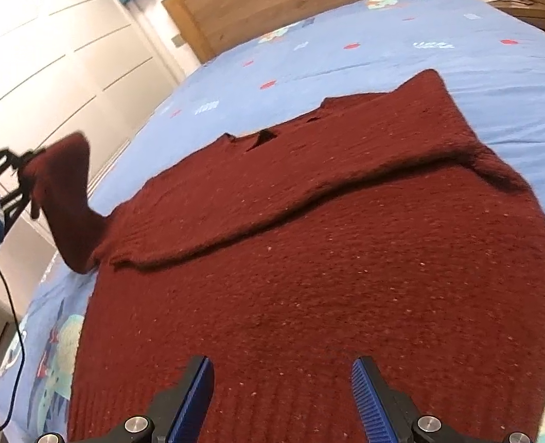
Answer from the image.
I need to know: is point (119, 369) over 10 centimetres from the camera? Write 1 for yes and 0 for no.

1

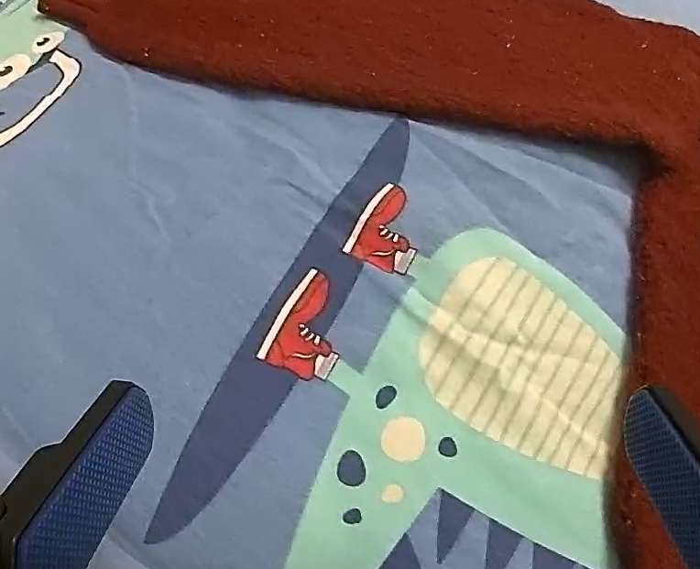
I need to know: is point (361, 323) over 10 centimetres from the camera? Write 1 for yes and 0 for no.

1

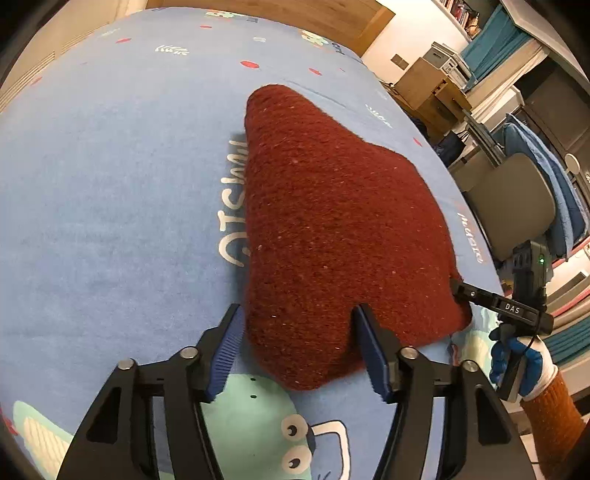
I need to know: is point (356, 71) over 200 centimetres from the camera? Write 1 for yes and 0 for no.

0

